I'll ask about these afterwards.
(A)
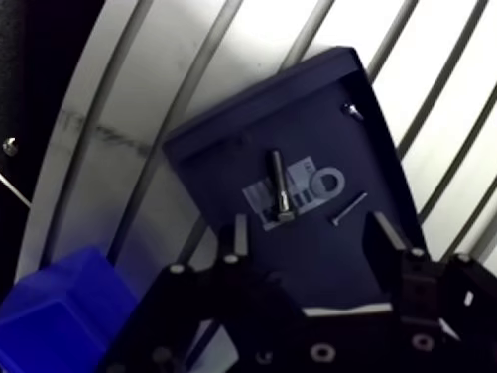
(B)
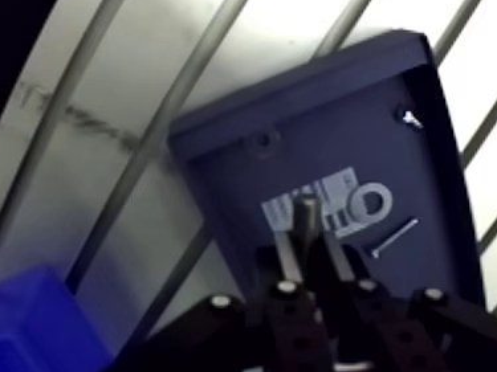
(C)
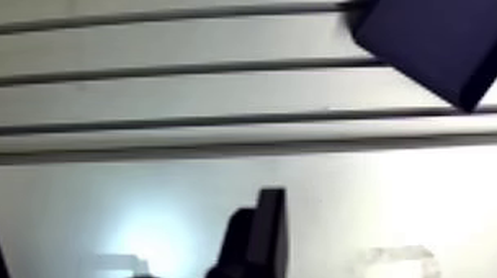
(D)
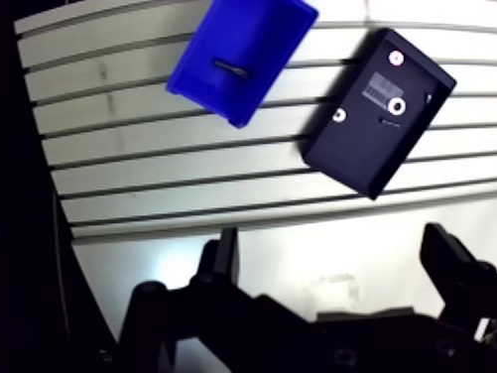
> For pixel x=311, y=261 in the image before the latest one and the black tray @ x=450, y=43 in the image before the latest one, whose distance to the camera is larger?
pixel x=311, y=261 in the image before the latest one
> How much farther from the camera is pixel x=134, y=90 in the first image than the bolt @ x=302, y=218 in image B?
0.057 m
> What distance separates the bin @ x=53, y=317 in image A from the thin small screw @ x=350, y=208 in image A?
approx. 0.261 m
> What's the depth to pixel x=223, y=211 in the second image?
approx. 0.255 m
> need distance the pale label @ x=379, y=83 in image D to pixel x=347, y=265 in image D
approx. 0.296 m
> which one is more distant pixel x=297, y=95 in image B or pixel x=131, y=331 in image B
pixel x=131, y=331 in image B
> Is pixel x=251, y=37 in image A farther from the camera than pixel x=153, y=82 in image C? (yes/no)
no
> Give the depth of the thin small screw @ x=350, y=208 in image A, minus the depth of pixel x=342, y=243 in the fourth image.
-0.320 m
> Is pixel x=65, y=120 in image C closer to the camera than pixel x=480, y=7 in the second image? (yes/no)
no
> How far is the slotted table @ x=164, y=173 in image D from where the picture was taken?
approx. 0.527 m
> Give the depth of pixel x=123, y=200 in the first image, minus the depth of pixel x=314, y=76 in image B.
0.045 m
